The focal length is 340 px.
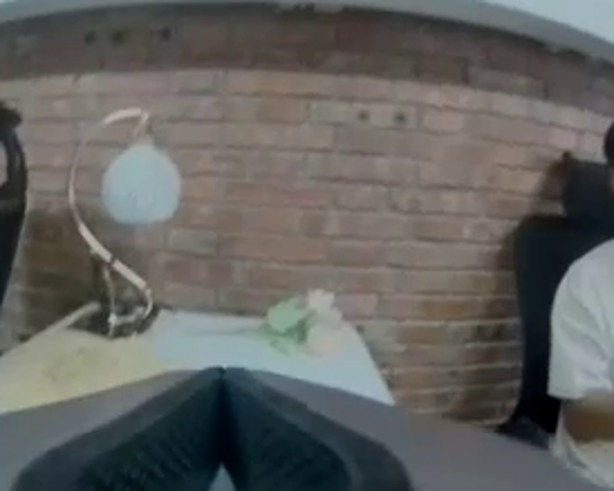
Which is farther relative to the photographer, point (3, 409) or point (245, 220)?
point (245, 220)

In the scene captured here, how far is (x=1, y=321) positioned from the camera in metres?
0.679

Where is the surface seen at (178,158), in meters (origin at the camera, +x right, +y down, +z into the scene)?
(-0.276, -0.189, 0.677)

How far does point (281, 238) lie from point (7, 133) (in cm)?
57.3

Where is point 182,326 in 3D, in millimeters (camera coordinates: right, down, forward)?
(-248, 170, 655)

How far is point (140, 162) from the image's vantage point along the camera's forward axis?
46.9 centimetres

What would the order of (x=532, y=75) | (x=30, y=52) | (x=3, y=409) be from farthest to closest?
(x=532, y=75) > (x=30, y=52) > (x=3, y=409)

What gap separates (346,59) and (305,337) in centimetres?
58.0

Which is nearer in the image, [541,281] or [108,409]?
[108,409]

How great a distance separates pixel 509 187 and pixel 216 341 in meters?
0.752

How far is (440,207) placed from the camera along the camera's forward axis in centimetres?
77.0

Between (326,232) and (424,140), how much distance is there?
304mm

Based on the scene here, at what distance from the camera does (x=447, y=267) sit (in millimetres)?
797

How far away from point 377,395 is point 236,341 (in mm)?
269

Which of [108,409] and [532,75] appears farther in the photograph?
[532,75]

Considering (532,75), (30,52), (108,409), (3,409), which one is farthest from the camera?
(532,75)

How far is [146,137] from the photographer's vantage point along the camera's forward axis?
19.67 inches

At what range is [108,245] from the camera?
2.258 feet

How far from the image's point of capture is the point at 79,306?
701 mm

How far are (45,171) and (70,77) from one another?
0.240 m

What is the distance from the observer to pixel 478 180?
77.3 centimetres

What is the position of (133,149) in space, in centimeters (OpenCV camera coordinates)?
(-27.8, -15.4, 48.2)

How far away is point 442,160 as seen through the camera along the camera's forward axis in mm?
753
